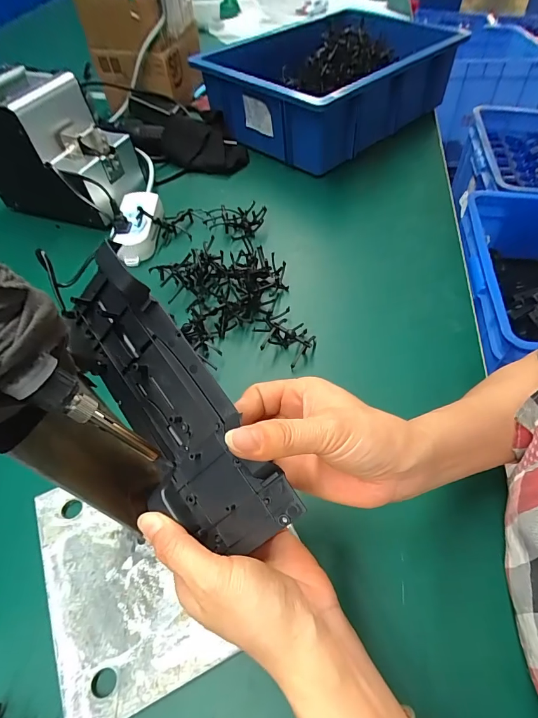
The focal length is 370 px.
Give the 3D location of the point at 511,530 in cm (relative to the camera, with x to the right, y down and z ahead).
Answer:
(17.9, 12.7, 23.6)

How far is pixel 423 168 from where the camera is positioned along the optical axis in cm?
72.4

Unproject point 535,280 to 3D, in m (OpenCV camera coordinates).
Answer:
(0.713, -0.200, 0.951)

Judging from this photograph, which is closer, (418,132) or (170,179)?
(170,179)

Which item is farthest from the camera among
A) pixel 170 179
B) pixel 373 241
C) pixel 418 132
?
pixel 418 132

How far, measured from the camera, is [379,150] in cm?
76.0

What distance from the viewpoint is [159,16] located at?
83.3 centimetres

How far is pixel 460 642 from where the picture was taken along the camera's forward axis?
226 millimetres

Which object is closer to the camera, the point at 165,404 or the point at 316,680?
the point at 316,680

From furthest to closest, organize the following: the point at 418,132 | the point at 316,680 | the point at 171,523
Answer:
the point at 418,132
the point at 171,523
the point at 316,680

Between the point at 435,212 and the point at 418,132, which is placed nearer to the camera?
the point at 435,212

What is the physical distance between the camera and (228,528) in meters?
0.20

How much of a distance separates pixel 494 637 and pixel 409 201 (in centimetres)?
63.7

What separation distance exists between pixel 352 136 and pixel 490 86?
1.34m

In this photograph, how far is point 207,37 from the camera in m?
1.37

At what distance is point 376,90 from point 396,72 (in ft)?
0.20

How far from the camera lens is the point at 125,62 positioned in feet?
2.85

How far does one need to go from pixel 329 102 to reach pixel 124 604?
2.289 ft

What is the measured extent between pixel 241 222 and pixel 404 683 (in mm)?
602

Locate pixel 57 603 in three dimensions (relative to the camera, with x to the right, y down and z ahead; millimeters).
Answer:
(-165, 194, 279)

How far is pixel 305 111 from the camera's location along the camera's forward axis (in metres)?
0.62

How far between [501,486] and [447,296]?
0.866 ft

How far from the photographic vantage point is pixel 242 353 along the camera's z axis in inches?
17.81
